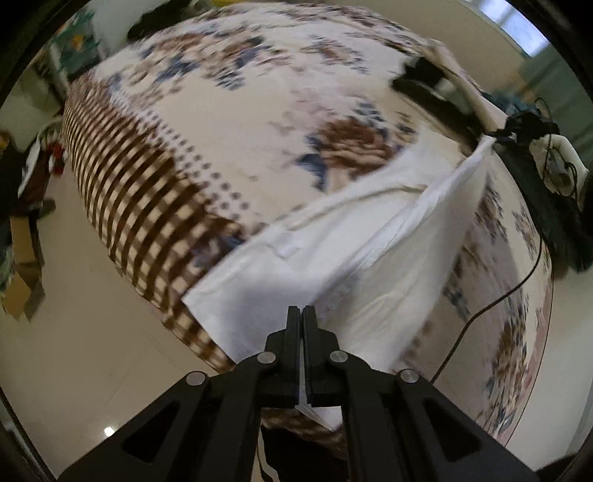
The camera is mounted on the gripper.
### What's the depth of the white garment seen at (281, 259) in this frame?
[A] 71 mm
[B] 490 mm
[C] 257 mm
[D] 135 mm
C

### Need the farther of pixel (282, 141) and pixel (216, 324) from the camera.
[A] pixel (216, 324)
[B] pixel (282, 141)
B

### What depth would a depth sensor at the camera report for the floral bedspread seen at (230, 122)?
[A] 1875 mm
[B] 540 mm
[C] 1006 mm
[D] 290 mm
D

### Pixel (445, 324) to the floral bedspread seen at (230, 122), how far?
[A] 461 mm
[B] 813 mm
A

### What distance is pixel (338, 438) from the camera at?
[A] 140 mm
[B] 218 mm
B

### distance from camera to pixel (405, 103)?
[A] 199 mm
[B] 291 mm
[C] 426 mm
C

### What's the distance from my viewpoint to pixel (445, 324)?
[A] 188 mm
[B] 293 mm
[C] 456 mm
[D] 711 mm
B

